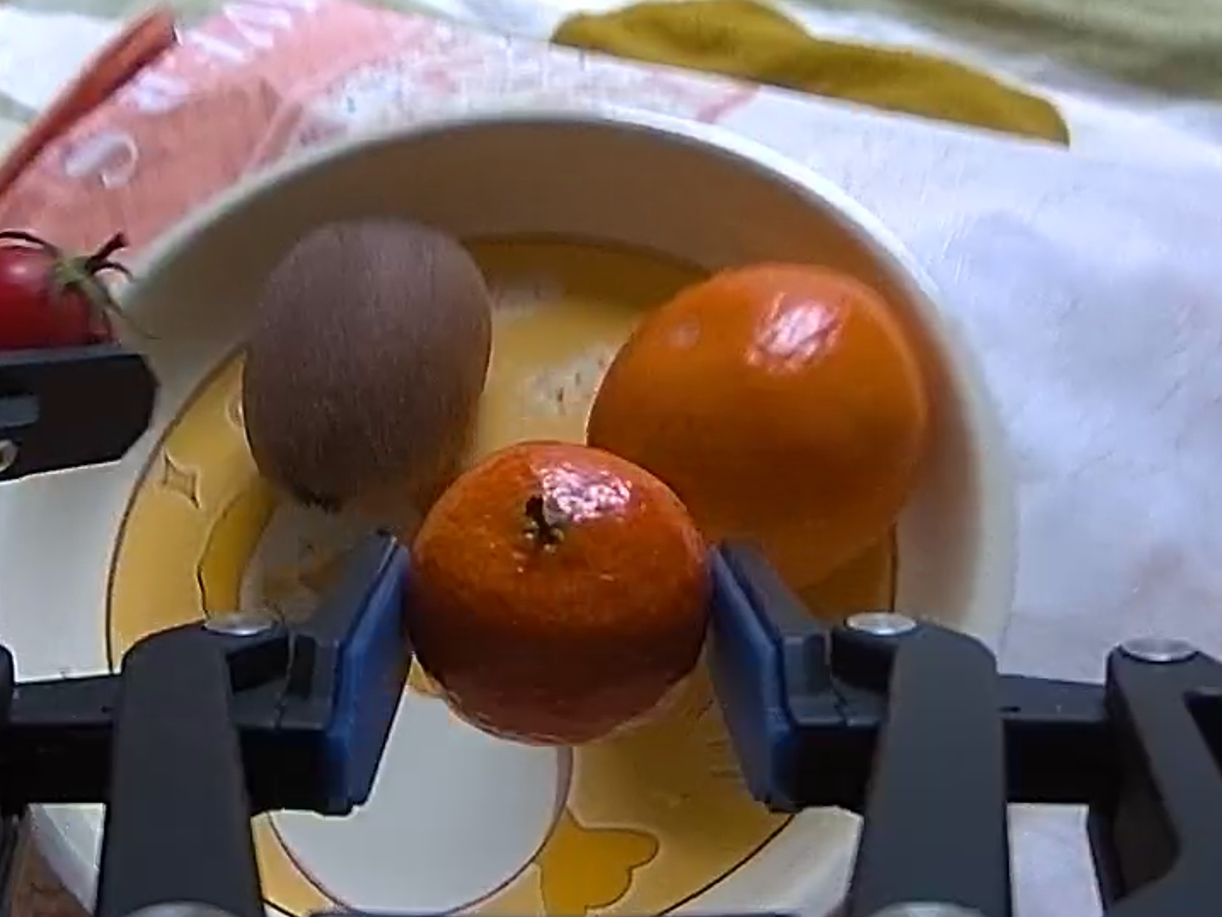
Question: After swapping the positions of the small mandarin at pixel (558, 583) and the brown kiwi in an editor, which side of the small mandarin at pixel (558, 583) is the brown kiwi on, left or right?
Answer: right

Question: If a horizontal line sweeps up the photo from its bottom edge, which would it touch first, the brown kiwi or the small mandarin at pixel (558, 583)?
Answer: the small mandarin

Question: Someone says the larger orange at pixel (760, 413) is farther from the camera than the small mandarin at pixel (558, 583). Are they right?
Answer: yes

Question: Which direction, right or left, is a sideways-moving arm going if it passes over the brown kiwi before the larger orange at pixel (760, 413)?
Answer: right

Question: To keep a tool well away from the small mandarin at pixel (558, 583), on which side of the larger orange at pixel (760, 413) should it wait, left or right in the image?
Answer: right

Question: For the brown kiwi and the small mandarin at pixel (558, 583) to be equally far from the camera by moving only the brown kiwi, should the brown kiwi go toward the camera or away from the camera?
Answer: toward the camera

